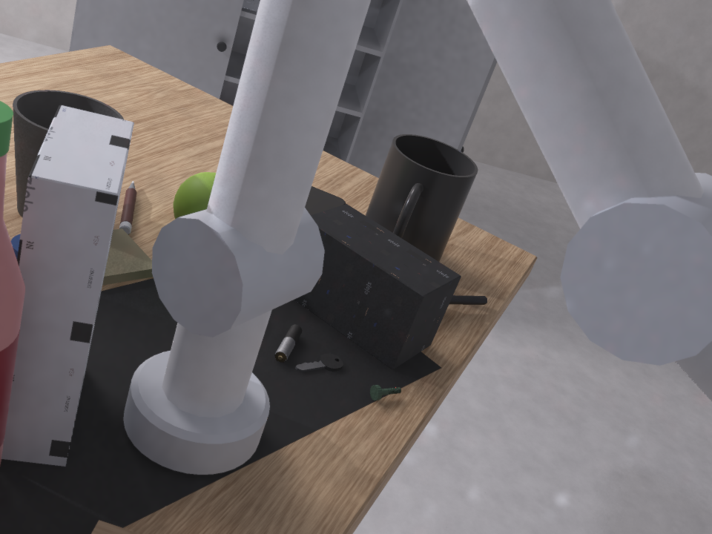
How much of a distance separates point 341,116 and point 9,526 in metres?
2.402

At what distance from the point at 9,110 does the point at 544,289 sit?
8.444 feet

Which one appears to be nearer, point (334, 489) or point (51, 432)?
point (51, 432)

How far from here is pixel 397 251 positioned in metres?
0.713

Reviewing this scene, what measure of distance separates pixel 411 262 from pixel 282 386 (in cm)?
15.7

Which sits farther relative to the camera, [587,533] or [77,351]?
[587,533]

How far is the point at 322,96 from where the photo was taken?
1.409 feet

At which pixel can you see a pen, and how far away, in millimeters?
(128,209), 766 millimeters

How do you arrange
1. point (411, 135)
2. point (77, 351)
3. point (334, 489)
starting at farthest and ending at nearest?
point (411, 135)
point (334, 489)
point (77, 351)

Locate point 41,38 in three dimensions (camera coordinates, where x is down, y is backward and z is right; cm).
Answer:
(-89.0, -324.6, -122.9)

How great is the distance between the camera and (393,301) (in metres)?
0.680

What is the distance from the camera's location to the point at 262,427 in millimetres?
549

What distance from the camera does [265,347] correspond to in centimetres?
67.0

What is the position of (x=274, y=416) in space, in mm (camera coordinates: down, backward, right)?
(108, -603, -59)

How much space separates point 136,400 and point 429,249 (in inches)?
15.76

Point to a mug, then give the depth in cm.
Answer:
[422, 191], 81.1 cm

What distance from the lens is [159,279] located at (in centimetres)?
48.9

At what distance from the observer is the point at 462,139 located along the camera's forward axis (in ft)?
7.100

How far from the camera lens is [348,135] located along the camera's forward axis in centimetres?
264.1
